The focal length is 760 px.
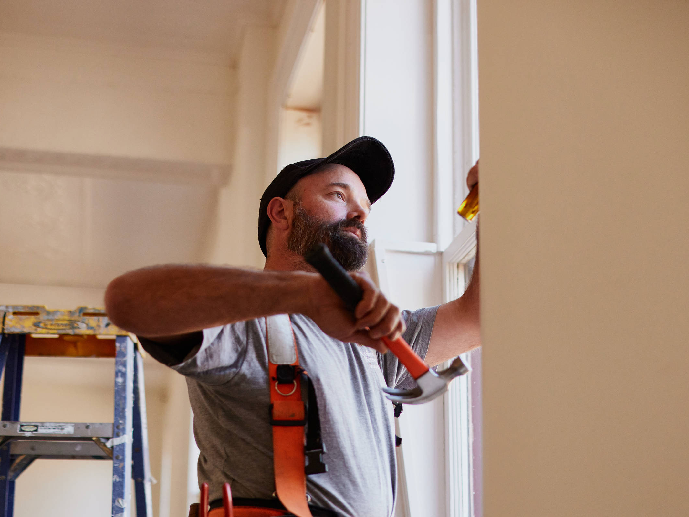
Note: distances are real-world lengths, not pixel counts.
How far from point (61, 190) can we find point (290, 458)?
442 cm

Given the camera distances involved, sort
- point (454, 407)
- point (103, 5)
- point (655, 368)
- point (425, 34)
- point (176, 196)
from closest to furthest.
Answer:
point (655, 368) → point (454, 407) → point (425, 34) → point (103, 5) → point (176, 196)

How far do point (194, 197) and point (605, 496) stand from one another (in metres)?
4.79

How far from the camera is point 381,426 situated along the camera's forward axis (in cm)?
150

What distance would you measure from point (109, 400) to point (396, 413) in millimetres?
7307

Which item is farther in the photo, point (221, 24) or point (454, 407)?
point (221, 24)

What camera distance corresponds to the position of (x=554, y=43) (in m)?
0.84

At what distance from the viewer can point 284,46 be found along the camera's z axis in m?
3.90

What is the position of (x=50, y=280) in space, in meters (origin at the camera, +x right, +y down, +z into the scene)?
(-2.70, 0.20, 6.95)

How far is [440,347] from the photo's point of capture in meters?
1.69

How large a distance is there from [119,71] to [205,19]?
639mm

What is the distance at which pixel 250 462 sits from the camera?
136 centimetres

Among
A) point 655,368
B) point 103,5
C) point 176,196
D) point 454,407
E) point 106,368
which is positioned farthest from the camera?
point 106,368

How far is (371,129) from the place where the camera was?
2.34 meters

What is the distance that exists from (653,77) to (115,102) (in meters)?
4.13

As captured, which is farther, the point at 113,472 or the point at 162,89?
the point at 162,89

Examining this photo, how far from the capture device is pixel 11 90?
14.2 ft

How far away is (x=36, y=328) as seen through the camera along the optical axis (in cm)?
236

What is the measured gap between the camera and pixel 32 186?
17.1 feet

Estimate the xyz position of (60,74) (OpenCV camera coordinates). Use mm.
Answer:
(-1667, -1077, 4425)

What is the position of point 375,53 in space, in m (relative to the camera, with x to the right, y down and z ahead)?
(0.10, -0.65, 2.42)

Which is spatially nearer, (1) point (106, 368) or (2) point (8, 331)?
(2) point (8, 331)

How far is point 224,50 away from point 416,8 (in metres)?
2.34
